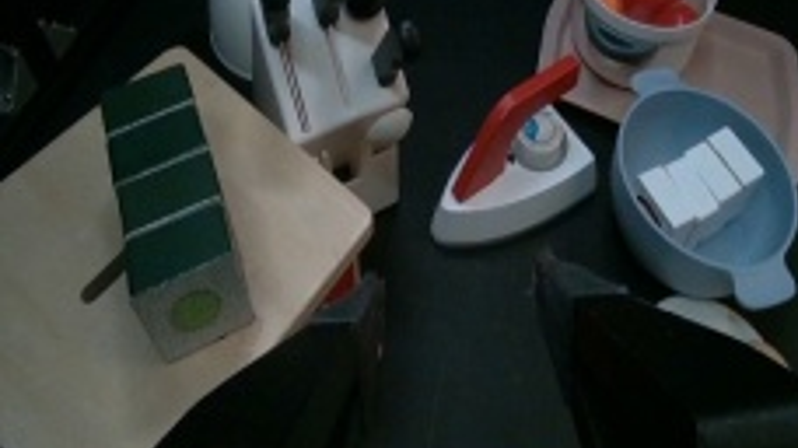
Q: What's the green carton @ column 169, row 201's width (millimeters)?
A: ~45 mm
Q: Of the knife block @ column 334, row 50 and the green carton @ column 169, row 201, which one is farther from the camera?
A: the knife block
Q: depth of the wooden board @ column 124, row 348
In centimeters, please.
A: ~27 cm
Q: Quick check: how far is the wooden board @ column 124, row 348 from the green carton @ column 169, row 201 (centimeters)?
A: ~6 cm
